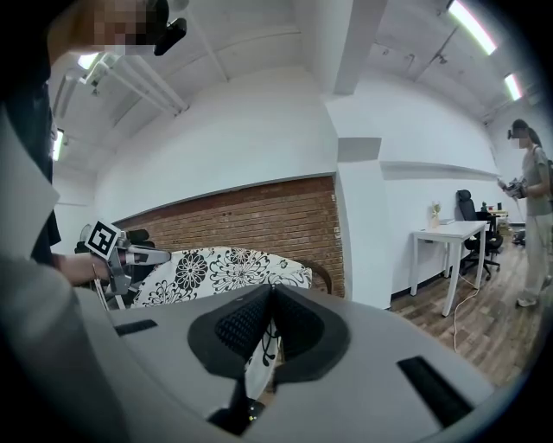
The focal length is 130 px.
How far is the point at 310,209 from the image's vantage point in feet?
4.045

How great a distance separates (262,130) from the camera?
1.173 m

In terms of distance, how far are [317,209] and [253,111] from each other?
50.67 inches

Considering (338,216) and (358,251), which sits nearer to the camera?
(358,251)

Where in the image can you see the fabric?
[258,351]

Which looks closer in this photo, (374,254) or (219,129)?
(374,254)

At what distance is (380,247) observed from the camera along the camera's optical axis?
92.6 centimetres

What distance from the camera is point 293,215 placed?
1.251m

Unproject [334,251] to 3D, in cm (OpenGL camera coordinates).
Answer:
(56.5, -30.8, -118.7)

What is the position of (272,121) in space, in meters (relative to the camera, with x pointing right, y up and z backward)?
(-0.042, 1.012, -1.161)

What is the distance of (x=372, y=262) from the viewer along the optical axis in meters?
0.930

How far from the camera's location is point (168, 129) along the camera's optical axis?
1368 mm

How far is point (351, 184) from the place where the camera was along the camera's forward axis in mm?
1004

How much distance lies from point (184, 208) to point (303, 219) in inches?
55.97

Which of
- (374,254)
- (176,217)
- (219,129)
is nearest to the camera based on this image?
(374,254)

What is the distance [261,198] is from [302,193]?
1.366 feet

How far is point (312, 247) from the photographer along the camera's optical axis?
1216 millimetres

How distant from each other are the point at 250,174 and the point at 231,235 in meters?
0.656
